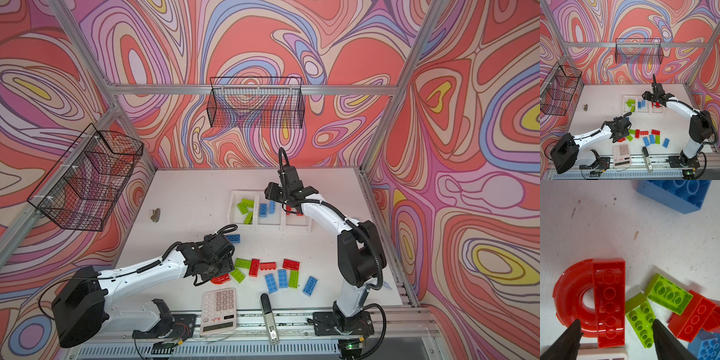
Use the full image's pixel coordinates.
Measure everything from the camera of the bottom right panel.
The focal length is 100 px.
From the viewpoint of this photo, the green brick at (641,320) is 13 cm away.
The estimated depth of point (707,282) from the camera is 18 cm.
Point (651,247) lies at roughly 13 cm from the camera.
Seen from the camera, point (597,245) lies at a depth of 11 cm.
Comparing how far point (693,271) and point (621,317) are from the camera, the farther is point (693,271).
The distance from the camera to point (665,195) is 10 cm.
